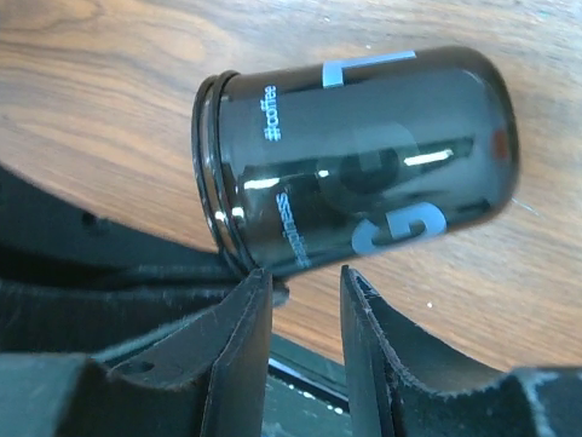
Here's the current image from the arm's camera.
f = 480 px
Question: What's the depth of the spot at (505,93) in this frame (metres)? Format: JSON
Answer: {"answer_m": 0.147}

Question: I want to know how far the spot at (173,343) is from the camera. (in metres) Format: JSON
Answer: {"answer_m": 0.089}

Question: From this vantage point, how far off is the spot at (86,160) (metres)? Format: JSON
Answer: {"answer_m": 0.360}

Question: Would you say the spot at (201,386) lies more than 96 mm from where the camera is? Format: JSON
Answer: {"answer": false}

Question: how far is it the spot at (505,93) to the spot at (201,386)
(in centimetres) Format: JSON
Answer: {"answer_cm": 13.1}

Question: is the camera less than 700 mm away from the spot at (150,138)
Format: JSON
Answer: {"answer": true}

